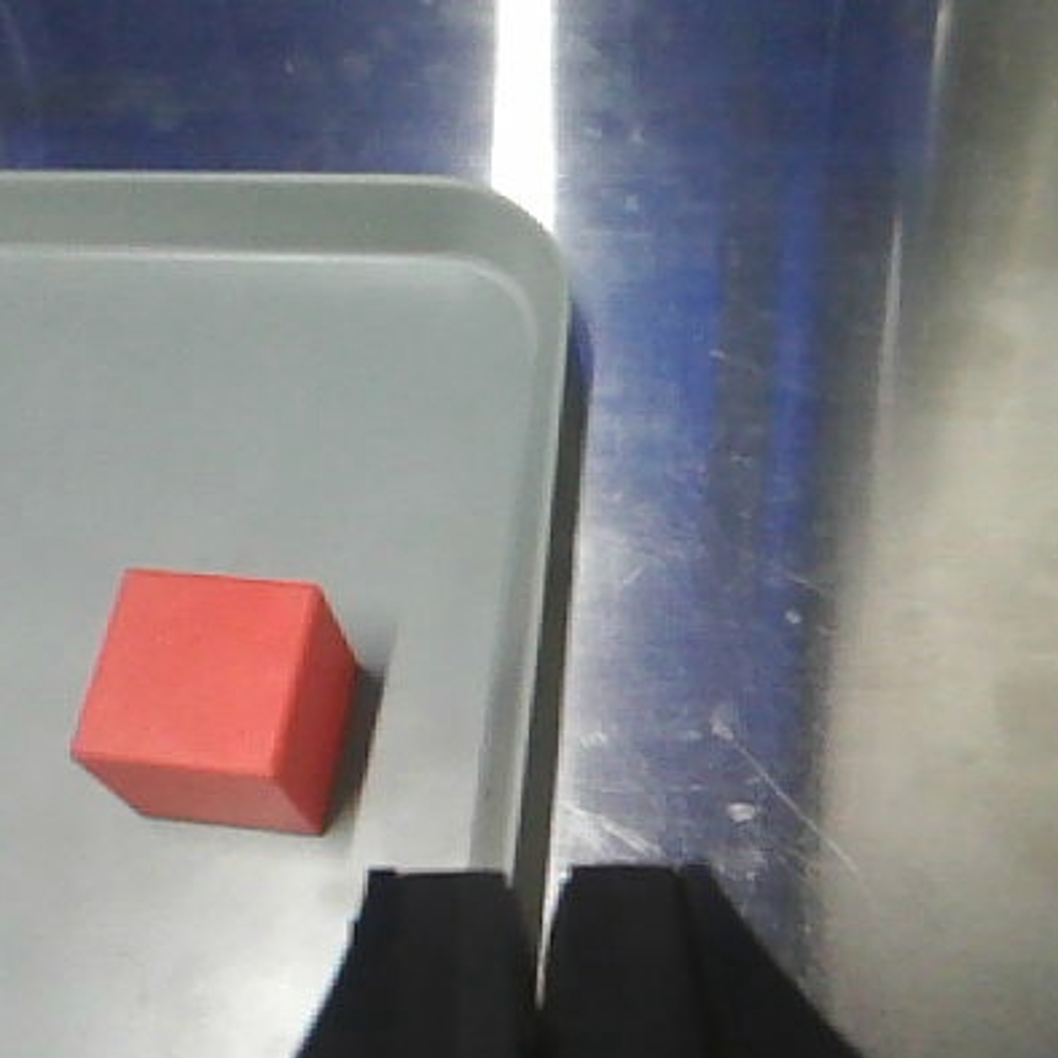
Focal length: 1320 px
To pick up the red block, how wide is it across? Reply in plain English.

The breadth of the red block is about 0.045 m.

